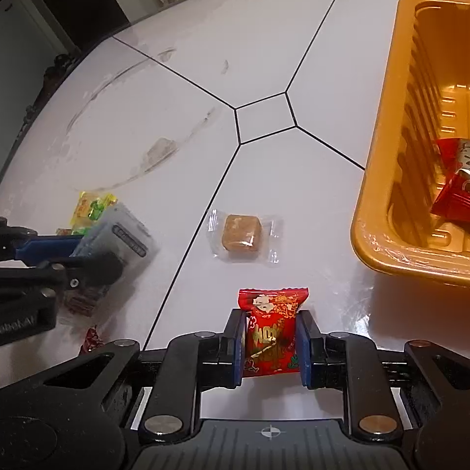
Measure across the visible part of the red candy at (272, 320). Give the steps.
Physical size: about 3.4 cm
Endpoints: (272, 289), (274, 374)
Size in the image = sqrt((274 - 272)^2 + (374 - 289)^2) = 85 px
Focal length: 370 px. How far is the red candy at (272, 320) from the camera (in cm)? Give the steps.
Distance from the camera = focal length * physical size / size in the image = 370 * 3.4 / 85 = 14.8 cm
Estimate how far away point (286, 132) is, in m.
0.26
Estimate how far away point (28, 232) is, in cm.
19.0
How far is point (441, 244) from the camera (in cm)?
18.0
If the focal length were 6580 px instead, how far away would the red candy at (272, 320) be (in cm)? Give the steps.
Distance from the camera = focal length * physical size / size in the image = 6580 * 3.4 / 85 = 263.2 cm
